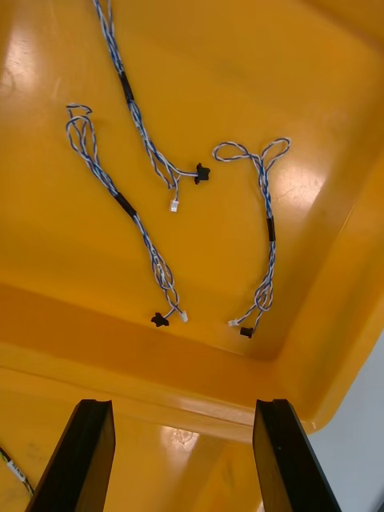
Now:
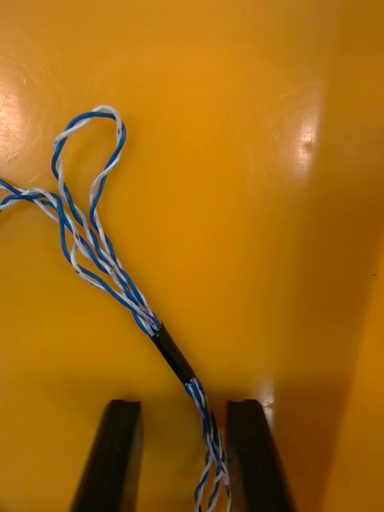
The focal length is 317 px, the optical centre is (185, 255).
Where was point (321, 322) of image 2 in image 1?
[320, 237]
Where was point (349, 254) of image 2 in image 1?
[337, 214]
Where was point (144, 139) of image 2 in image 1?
[290, 151]
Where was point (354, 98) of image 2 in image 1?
[355, 162]
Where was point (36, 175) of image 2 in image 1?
[254, 150]
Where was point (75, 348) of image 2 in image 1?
[237, 217]
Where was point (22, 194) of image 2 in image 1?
[251, 154]
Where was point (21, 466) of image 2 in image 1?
[193, 260]
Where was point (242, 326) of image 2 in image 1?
[295, 229]
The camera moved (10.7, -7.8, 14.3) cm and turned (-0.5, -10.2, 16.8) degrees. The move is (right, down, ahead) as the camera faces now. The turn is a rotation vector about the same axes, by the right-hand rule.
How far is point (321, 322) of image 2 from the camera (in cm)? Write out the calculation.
Same point in image 1: (320, 237)
Lens distortion: small
Without the rotation = (320, 237) rotated by (0.5, 10.2, -16.8) degrees = (379, 182)
Parallax in y = 182 - 322 = -140 px
Pixels from centre = 182 - 255 = -73 px
Depth = (focal length × move down - pixels from centre × move ahead) / parallax = (317 × (-7.8) - (-73) × 14.3) / (-140) = (-2472.6 - (-1043.9)) / (-140) = -1428.7 / (-140) = 10.2 cm
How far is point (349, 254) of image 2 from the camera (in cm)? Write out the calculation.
Same point in image 1: (337, 214)
Lens distortion: small
Without the rotation = (337, 214) rotated by (0.5, 10.2, -16.8) degrees = (391, 151)
Parallax in y = 151 - 254 = -103 px
Pixels from centre = 151 - 255 = -104 px
Depth = (focal length × move down - pixels from centre × move ahead) / parallax = (317 × (-7.8) - (-104) × 14.3) / (-103) = (-2472.6 - (-1487.2)) / (-103) = -985.4 / (-103) = 9.6 cm
